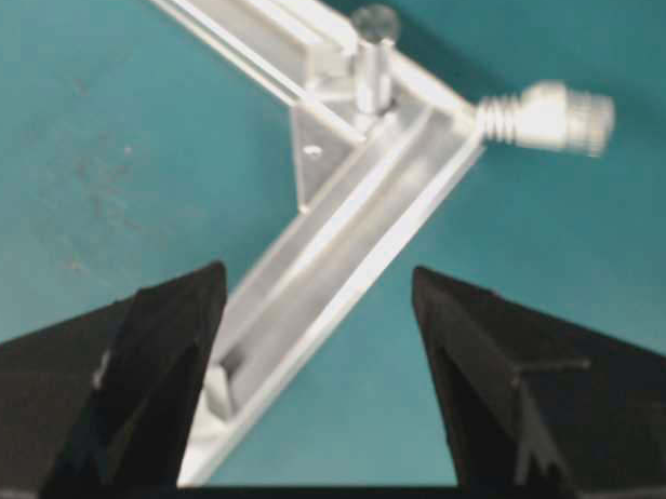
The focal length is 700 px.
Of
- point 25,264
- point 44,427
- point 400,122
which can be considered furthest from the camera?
point 25,264

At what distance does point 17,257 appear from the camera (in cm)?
27.1

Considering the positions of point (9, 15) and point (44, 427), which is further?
point (9, 15)

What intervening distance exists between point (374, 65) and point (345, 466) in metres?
0.14

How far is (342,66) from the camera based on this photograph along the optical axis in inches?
9.26

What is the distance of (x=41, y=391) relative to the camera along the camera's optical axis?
0.258 feet

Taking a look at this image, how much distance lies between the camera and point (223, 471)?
0.815 feet

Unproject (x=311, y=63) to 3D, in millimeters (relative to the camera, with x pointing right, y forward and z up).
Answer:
(-7, 238, 63)

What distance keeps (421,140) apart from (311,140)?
1.51 inches

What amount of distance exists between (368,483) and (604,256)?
0.12 m

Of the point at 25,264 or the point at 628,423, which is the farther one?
the point at 25,264

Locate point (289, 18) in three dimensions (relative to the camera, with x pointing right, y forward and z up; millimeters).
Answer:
(-16, 252, 82)

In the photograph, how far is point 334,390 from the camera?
24.9 cm

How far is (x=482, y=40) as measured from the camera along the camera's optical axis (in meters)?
0.27

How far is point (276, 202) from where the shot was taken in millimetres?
263

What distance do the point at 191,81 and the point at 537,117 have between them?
13.2 centimetres

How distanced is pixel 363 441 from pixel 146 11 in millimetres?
189

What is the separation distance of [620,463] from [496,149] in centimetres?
20.0

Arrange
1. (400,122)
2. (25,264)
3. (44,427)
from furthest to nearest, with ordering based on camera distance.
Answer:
(25,264) → (400,122) → (44,427)

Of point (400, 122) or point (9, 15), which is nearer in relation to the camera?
point (400, 122)

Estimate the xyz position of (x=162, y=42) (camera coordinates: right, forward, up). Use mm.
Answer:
(-68, 281, 82)

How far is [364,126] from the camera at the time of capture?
0.24 meters

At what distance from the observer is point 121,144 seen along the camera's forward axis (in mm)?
275
